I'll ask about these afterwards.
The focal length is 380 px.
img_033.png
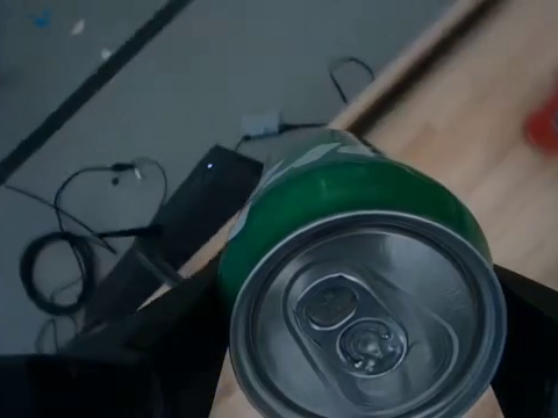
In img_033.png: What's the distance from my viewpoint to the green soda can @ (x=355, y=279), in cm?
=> About 7.5 centimetres.
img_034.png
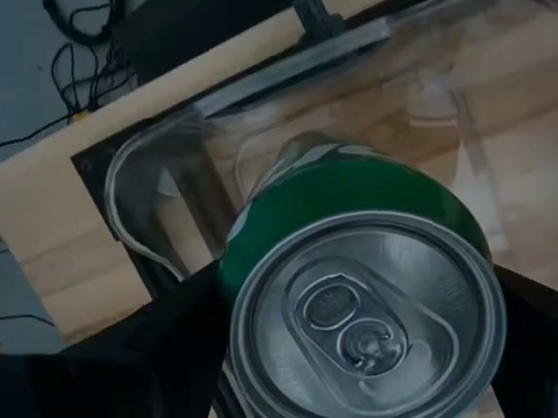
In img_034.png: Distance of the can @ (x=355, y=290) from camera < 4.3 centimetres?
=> No.
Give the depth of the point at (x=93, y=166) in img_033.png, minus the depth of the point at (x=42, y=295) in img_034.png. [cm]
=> 115.5 centimetres.
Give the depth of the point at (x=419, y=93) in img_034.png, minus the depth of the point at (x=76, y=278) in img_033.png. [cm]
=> -119.6 centimetres.
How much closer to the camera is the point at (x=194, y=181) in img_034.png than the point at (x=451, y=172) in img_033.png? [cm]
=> 17.6 centimetres.
